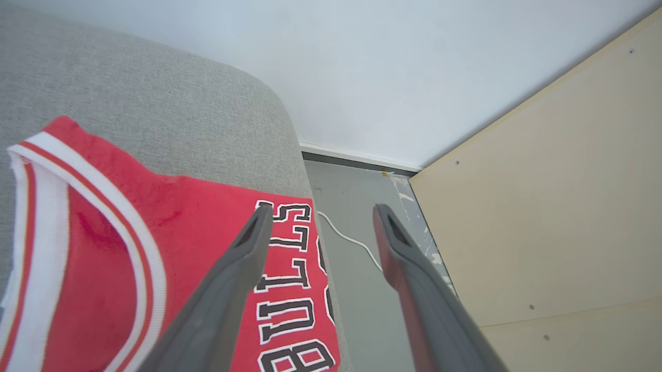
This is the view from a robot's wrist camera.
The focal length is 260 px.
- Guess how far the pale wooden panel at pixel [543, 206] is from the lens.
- The camera is 611 mm from the pale wooden panel at pixel [543, 206].
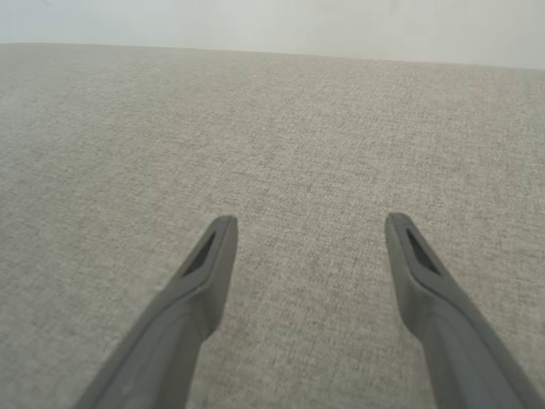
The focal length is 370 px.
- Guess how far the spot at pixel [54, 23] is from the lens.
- The camera is 662 mm from the spot at pixel [54, 23].
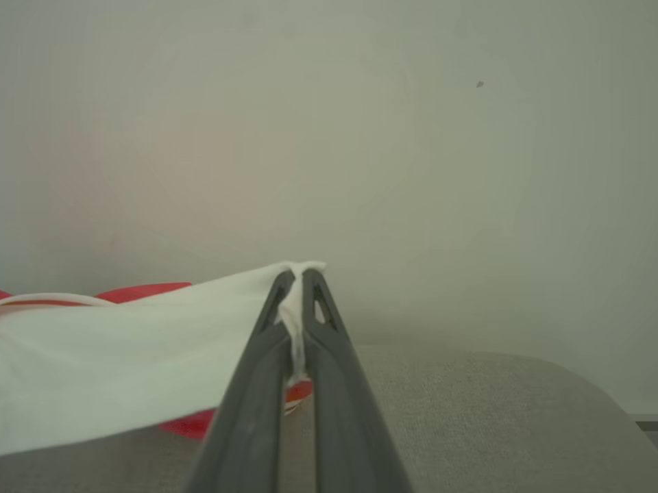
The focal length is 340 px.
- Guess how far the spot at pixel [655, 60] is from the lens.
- The camera is 311 mm from the spot at pixel [655, 60].
